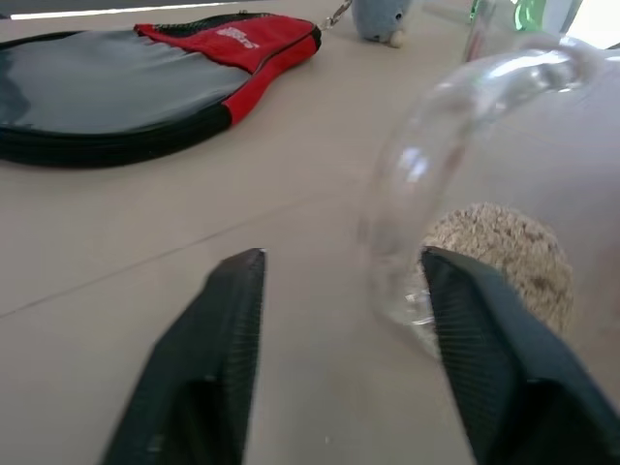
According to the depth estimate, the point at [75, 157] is 0.183 m from the camera.
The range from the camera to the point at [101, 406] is 0.095 m.
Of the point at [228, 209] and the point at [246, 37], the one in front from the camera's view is the point at [228, 209].
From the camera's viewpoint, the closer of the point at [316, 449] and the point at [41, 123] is the point at [316, 449].
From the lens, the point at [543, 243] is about 0.137 m away.
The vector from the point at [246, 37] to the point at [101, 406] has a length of 0.286 m.
